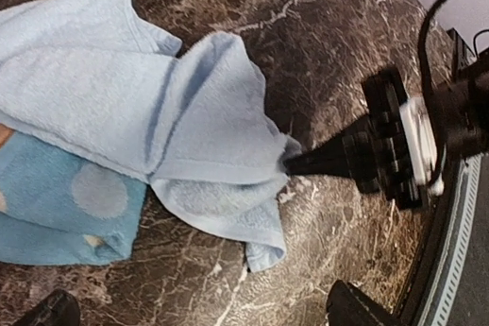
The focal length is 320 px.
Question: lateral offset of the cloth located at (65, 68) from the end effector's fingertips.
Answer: 9.6 cm to the left

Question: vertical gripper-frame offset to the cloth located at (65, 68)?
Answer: 4.4 cm up

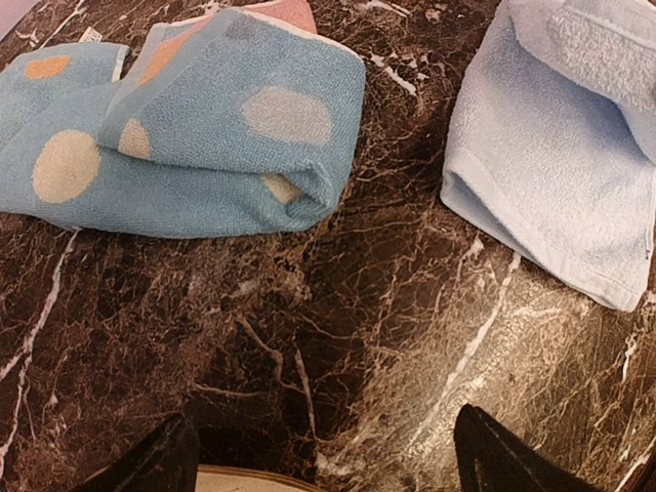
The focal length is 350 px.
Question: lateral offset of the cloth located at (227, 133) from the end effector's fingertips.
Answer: 4.4 cm to the left

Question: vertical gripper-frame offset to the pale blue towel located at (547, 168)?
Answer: 5.8 cm up

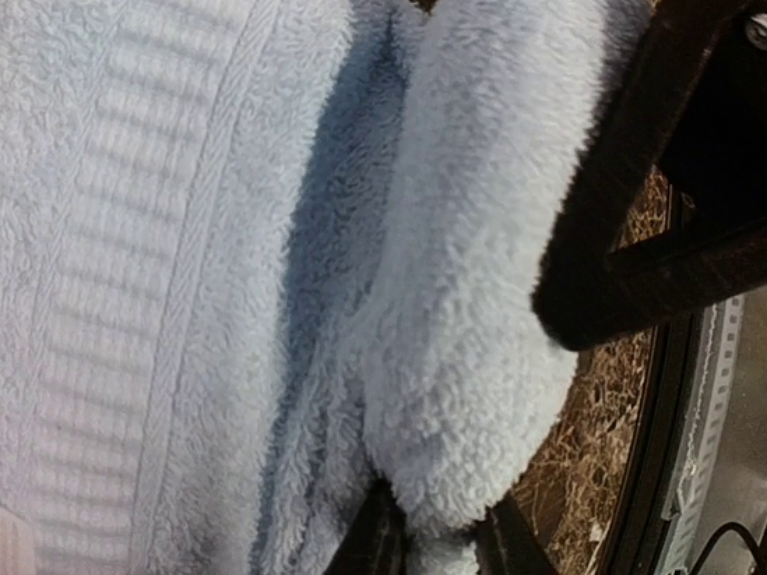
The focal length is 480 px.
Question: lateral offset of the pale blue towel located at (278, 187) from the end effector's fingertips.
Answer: 3.1 cm to the left

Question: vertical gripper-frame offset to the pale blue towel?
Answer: 6.0 cm up

